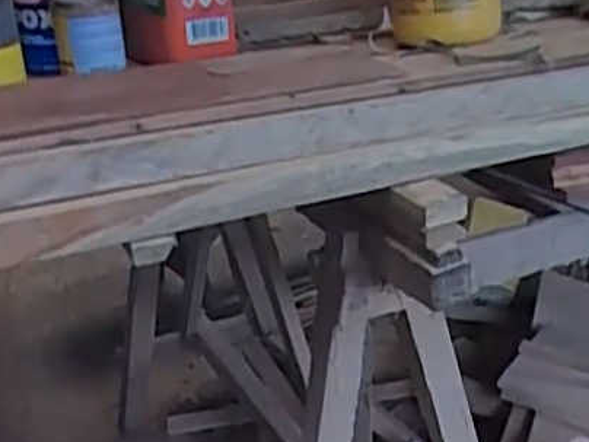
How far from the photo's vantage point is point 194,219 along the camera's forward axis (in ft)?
3.168

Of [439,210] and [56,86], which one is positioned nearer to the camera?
[439,210]

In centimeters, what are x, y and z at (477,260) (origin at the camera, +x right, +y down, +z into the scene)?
(24.4, 5.3, 118.1)

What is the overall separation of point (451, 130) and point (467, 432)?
1.634 feet

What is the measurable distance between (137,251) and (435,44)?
521mm

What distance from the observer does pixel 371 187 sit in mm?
1047

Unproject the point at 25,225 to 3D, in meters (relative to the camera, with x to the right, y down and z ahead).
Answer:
(-0.257, 0.004, 0.895)

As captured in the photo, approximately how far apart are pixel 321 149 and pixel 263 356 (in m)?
1.260

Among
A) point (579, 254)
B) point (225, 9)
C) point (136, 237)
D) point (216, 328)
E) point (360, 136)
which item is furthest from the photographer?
point (216, 328)

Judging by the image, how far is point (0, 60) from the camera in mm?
1110

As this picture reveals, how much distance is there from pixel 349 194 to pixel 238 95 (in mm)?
169

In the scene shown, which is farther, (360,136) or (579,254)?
(579,254)

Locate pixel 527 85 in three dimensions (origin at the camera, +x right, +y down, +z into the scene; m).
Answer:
(0.298, -0.174, 1.124)

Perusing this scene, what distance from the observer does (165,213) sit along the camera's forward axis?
3.069 ft

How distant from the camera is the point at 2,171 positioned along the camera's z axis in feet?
3.023

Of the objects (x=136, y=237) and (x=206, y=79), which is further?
(x=206, y=79)

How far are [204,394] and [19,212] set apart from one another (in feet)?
4.427

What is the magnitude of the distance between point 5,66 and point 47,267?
180.2 centimetres

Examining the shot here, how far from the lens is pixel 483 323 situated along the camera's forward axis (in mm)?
2300

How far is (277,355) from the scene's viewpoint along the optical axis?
2.147 m

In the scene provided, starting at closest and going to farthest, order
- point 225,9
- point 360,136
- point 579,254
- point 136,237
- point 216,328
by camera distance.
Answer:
point 136,237
point 360,136
point 225,9
point 579,254
point 216,328

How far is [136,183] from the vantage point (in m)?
0.950

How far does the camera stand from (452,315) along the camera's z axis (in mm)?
2310
